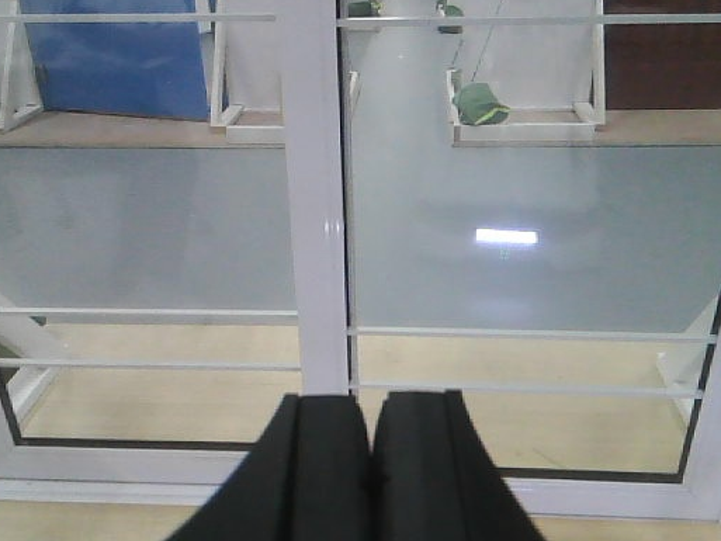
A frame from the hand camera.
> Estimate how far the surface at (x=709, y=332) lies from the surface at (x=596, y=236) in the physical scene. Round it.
My estimate is 24cm.
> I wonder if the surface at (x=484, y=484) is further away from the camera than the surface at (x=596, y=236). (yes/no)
No.
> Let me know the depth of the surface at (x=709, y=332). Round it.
I'd say 108cm.
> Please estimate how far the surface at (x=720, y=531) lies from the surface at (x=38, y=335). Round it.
~122cm
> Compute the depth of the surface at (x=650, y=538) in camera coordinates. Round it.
It's 120cm away.
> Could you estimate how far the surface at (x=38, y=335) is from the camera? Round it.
The depth is 122cm.
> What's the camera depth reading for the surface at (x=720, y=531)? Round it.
Approximately 120cm.
